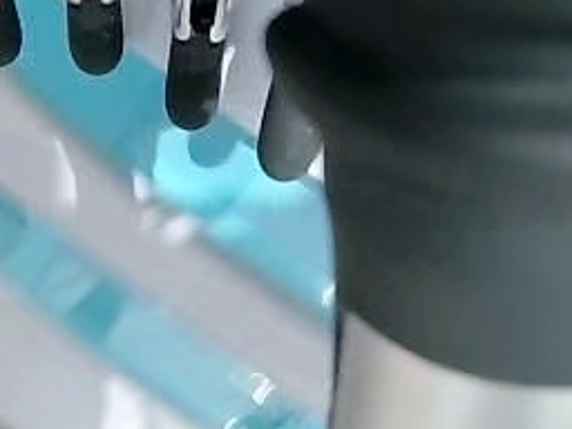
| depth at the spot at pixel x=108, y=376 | 14.4 inches |
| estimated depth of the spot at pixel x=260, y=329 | 11.0 inches |
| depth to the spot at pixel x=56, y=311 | 13.3 inches |
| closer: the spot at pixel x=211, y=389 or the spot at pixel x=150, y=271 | the spot at pixel x=150, y=271 |
